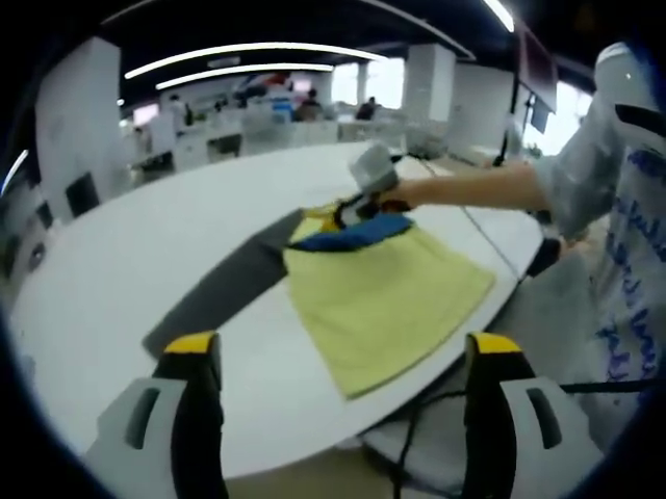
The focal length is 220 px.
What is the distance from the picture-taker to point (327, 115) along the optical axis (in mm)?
2518

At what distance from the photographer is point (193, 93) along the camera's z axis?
4099 millimetres

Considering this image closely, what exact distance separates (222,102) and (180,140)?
4397 millimetres

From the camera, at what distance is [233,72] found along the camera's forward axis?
4.31 metres

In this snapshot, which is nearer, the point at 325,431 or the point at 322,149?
the point at 325,431

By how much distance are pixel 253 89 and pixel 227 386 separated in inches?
263.55

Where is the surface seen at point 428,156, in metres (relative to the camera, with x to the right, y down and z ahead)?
(1.477, -1.468, 3.335)

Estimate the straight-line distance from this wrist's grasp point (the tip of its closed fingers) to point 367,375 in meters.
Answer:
0.17

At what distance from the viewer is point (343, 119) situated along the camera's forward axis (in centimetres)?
268.3

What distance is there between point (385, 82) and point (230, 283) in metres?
6.38

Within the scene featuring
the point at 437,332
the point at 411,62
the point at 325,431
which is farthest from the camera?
the point at 411,62

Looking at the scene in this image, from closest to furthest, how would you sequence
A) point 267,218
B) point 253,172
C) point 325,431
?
point 325,431
point 267,218
point 253,172

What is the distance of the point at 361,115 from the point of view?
9.742 ft

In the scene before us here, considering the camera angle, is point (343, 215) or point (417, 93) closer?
point (343, 215)

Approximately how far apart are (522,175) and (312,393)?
0.43 m

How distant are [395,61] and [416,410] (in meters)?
6.47

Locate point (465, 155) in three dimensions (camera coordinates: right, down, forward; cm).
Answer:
(293.1, -206.4, 430.8)

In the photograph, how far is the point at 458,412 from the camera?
194 millimetres

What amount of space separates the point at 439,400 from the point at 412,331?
115 millimetres

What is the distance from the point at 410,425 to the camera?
0.620 feet

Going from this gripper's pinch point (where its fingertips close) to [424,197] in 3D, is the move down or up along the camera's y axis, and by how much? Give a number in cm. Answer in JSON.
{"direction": "up", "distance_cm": 12.6}

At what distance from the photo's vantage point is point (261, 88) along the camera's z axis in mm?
4770

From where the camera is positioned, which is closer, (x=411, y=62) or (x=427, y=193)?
(x=427, y=193)

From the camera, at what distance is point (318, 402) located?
8.26 inches

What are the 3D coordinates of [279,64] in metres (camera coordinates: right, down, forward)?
(-1.807, -5.250, 4.753)

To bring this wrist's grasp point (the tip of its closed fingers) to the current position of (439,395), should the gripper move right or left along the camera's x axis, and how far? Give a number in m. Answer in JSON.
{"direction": "right", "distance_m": 0.134}

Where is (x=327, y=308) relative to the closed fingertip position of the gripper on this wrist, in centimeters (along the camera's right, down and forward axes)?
(-1.8, 4.7, 19.9)
